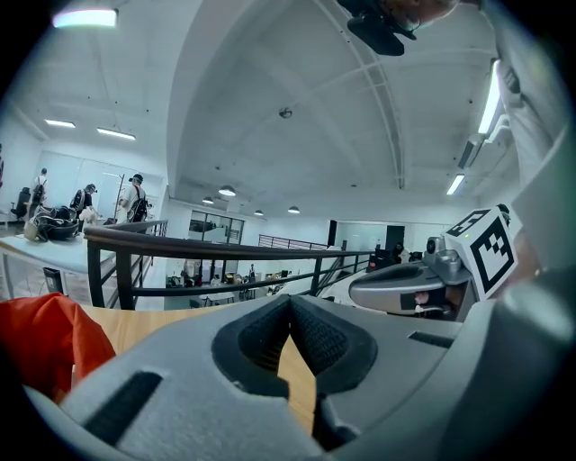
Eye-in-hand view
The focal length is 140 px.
deeper object, point <299, 209> vs point <326, 153> - Point <299, 209>
point <401, 174> vs point <309, 235> closest - Point <401, 174>
point <283, 139> range from camera - 9.8 ft
point <369, 185> depth estimate - 15.3 ft
estimated depth of point <236, 154> - 11.9 ft
point <401, 174> to point <299, 209> dist - 14.2 ft
Distance (point <283, 139>, point <369, 185>) - 12.1 ft
